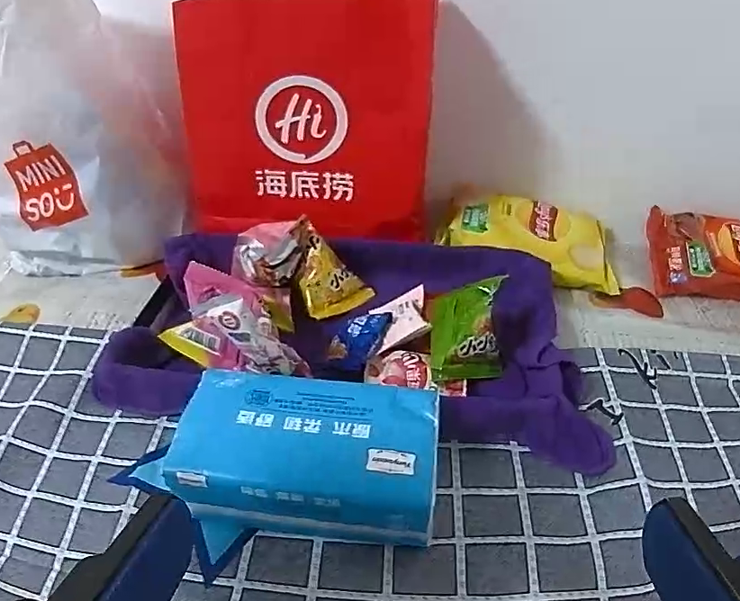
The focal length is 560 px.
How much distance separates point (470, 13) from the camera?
49.4cm

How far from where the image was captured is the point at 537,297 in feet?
1.50

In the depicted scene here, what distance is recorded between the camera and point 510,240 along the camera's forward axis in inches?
20.82

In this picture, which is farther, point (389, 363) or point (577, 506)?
point (389, 363)

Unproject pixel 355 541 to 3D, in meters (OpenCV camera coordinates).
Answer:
(-0.011, 0.142, 0.309)

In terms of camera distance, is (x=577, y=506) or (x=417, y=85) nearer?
(x=577, y=506)

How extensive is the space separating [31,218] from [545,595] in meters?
0.57

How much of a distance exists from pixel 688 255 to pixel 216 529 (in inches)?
20.59

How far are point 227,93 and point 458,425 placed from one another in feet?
1.12

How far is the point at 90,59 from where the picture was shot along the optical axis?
433 millimetres

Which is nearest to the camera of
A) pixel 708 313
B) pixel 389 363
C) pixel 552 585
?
pixel 552 585

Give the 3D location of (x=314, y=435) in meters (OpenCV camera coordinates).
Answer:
(-0.032, 0.075, 0.305)

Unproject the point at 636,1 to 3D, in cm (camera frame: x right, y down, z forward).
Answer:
(26.0, -31.1, 45.7)

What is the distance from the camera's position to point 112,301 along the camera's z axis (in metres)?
0.51

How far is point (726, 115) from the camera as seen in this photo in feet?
1.67

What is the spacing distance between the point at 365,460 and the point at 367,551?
62 millimetres

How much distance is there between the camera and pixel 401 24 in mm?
402

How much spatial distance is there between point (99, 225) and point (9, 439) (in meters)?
0.24

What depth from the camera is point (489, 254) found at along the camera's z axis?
0.51 meters

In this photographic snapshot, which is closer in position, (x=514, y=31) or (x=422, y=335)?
(x=422, y=335)

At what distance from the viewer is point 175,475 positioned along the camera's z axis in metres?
0.29

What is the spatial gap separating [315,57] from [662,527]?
0.43 meters

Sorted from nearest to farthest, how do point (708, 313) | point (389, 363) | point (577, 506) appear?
point (577, 506) → point (389, 363) → point (708, 313)
